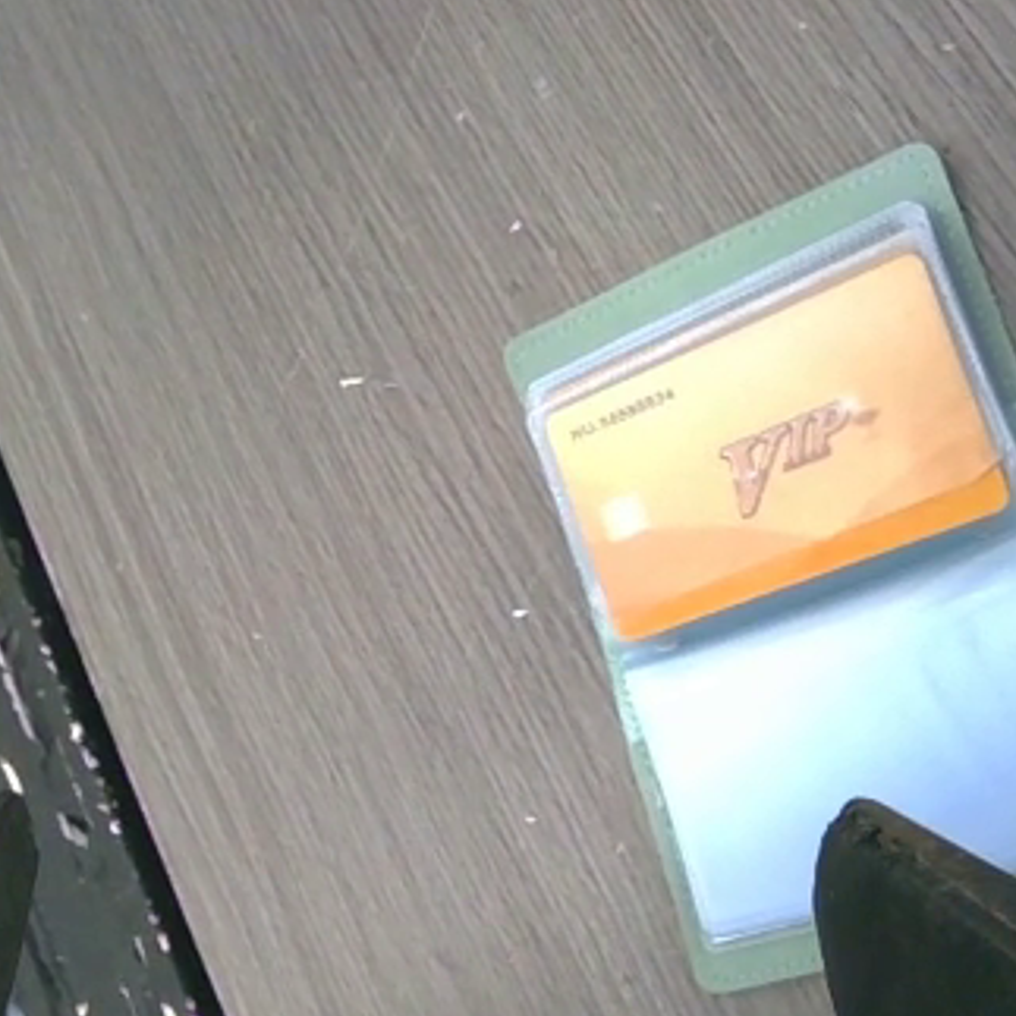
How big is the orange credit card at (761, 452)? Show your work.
Actual span ≈ 8.6 cm
Endpoints: (573, 523), (970, 374)
Apparent span = sqrt((970 - 573)^2 + (523 - 374)^2) = 424 px
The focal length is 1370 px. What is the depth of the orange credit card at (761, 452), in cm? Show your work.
Depth = focal length * actual span / apparent span = 1370 * 8.6 / 424 = 27.8 cm
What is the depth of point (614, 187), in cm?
32.0
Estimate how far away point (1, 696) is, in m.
0.410
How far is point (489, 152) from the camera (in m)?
0.336
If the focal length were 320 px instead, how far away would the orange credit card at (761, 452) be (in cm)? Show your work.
Depth = focal length * actual span / apparent span = 320 * 8.6 / 424 = 6.5 cm
